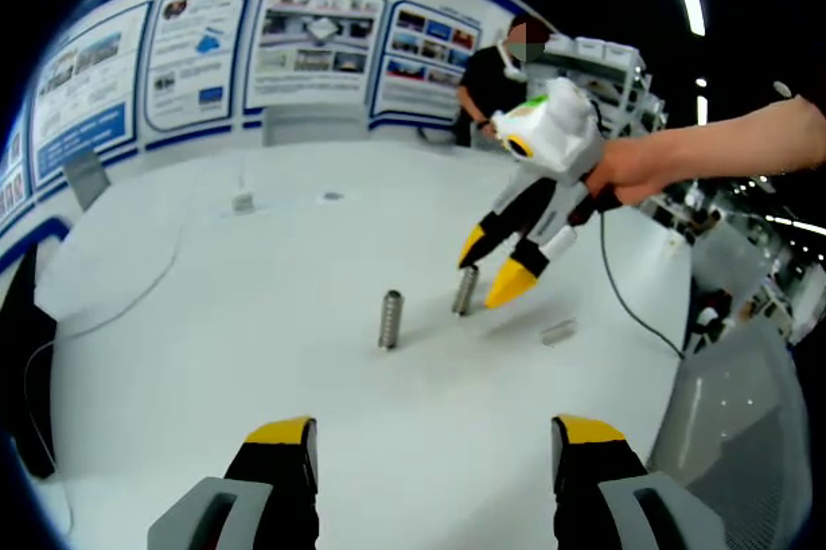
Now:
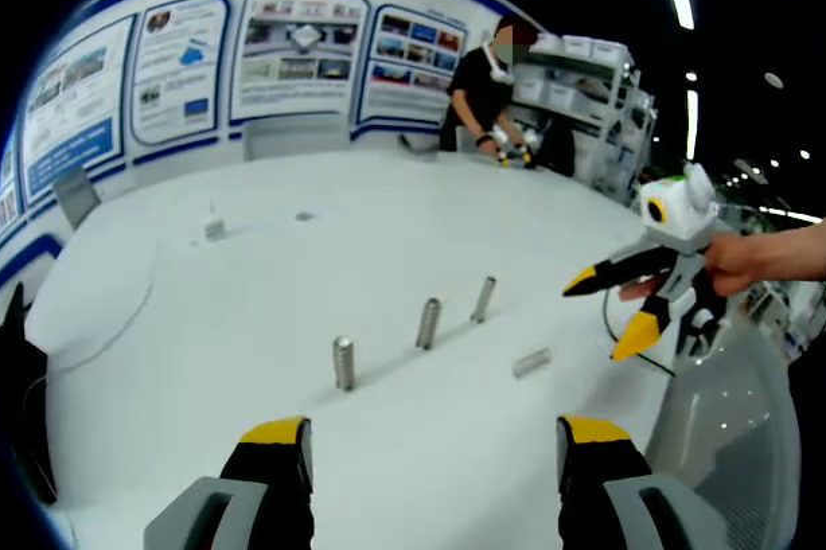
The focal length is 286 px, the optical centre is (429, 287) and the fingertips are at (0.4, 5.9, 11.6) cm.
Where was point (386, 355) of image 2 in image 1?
[425, 318]
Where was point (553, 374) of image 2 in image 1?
[577, 346]
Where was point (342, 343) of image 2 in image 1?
[394, 295]
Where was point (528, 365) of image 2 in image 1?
[554, 335]
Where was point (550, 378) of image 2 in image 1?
[575, 350]
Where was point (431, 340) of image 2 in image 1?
[467, 306]
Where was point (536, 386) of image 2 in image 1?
[562, 357]
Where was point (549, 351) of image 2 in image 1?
[573, 323]
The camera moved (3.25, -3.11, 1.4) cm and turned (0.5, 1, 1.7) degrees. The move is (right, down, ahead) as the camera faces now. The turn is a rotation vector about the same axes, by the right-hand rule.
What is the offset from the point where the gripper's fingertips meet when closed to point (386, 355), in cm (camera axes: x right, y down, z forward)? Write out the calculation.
Match in image 1: (425, 318)
Lens distortion: small
With the camera's turn undone = (425, 318) rotated by (-0.5, -1, -1.7) degrees = (421, 321)
Disparity in x = 421 − 386 = 35 px
Pixels from centre = 421 − 429 = -8 px
Depth = (focal length × move right − pixels from centre × move ahead) / disparity = (286 × 3.25 − (-8) × 1.4) / 35 = (929.5 − (-11.2)) / 35 = 940.7 / 35 = 26.9 cm
Right of the camera ≈ -4.2 cm
Down from the camera ≈ 6.6 cm
From the fingertips = (right, down, depth) − fingertips = (-4.2, 6.6, 26.9) − (0.4, 5.9, 11.6) = (-4.6, 0.7, 15.3) cm
Between the fingers? no
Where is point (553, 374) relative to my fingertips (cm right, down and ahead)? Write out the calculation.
Match in image 1: (577, 346)
Lens distortion: too large to triangulate
Depth ≈ 27.6 cm
Right of the camera ≈ 13.2 cm
Down from the camera ≈ 9.3 cm
From the fingertips = (right, down, depth) − fingertips = (13.2, 9.3, 27.6) − (0.4, 5.9, 11.6) = (12.8, 3.4, 16.0) cm
Between the fingers? no
